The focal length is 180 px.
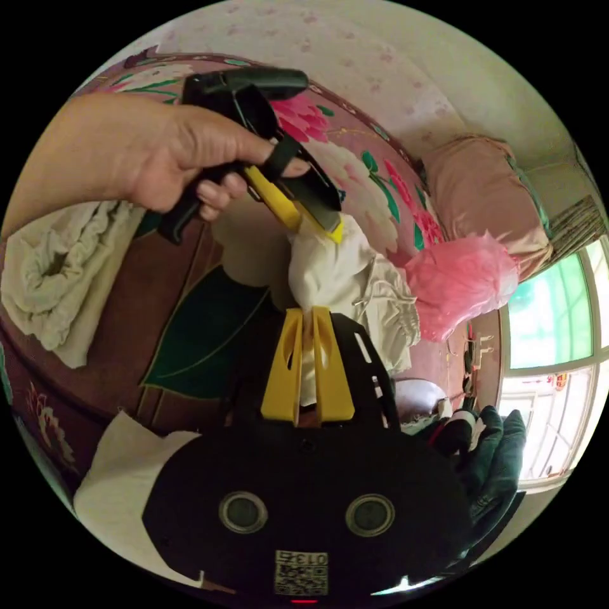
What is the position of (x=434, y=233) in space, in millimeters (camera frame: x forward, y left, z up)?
(765, -707, 420)

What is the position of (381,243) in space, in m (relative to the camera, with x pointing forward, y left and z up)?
(0.438, -0.208, 0.180)

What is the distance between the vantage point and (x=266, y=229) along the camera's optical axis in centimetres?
26.9

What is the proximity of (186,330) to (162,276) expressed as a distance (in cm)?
7.7

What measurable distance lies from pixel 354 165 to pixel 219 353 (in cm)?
67.5

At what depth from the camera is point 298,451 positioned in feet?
0.141

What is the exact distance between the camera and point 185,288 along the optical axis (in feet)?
0.642

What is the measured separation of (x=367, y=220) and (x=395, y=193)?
0.376 m

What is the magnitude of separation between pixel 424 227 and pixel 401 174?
1.211 ft

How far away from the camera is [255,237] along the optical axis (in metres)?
0.257

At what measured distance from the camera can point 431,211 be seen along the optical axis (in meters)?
0.842

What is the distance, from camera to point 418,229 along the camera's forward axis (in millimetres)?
631

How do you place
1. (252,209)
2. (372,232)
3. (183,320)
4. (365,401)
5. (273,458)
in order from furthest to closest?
(372,232), (252,209), (183,320), (365,401), (273,458)

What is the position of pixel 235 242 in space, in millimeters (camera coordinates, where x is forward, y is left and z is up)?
(240, 104, 100)

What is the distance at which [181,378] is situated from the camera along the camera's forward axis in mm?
175

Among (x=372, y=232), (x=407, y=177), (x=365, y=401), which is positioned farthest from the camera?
(x=407, y=177)

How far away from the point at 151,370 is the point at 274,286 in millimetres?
203

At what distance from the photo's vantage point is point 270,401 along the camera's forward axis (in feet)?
0.205

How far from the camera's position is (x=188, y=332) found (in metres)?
0.190

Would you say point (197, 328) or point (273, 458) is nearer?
point (273, 458)

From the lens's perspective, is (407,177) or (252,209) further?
(407,177)

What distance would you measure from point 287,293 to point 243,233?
0.378ft

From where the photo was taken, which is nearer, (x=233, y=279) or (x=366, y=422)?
(x=366, y=422)
